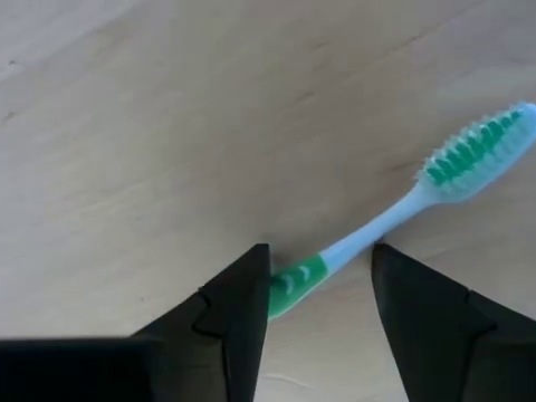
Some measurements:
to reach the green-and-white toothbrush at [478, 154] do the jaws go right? yes
